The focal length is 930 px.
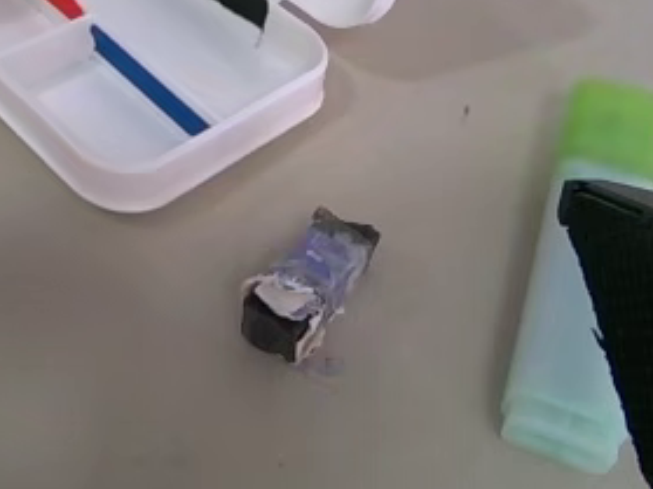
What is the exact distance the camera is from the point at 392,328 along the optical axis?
0.247m

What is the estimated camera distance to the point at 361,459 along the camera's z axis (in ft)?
0.736

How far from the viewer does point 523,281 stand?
0.861 feet

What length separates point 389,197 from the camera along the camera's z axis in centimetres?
27.3

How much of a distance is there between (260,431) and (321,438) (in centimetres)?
1.4

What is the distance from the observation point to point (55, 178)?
10.20 inches

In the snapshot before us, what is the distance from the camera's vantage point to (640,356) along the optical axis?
0.307 feet

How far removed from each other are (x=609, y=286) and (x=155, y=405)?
5.78 inches

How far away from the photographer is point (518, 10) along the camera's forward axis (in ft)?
1.092

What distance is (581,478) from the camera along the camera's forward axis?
0.230m

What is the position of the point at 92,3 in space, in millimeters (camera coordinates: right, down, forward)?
(-80, -83, 305)

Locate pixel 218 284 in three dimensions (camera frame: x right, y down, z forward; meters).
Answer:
(-0.029, 0.010, 0.247)

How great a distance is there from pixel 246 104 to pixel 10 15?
90 millimetres

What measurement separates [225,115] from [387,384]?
96mm

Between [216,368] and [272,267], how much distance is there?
2.9 centimetres

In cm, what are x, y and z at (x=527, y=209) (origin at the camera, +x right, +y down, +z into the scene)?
(5.7, -1.1, 27.8)

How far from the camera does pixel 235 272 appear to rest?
9.84 inches

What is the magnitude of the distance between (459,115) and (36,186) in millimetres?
133
